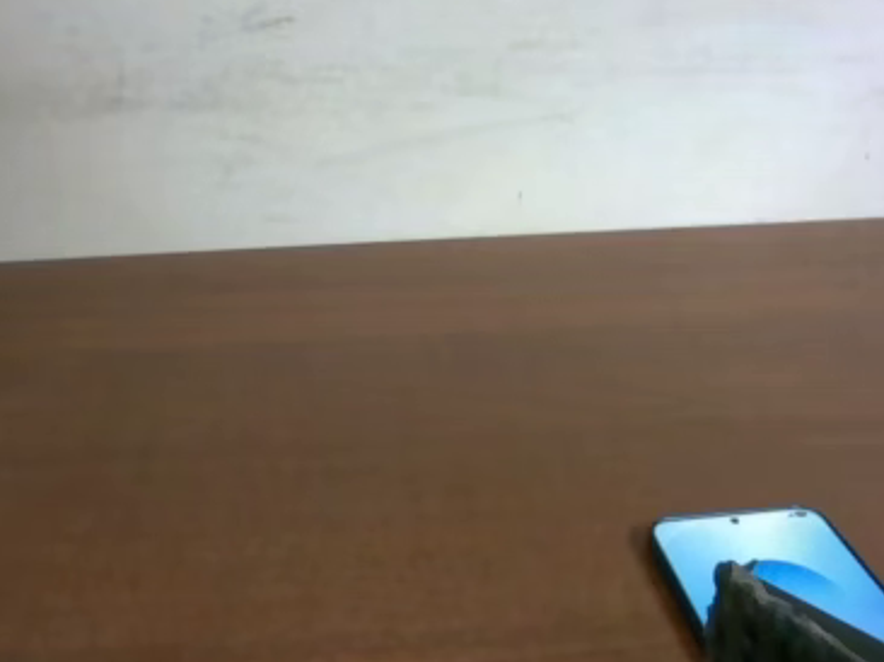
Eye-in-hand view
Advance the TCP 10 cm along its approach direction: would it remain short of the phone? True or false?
true
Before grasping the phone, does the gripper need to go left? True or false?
false
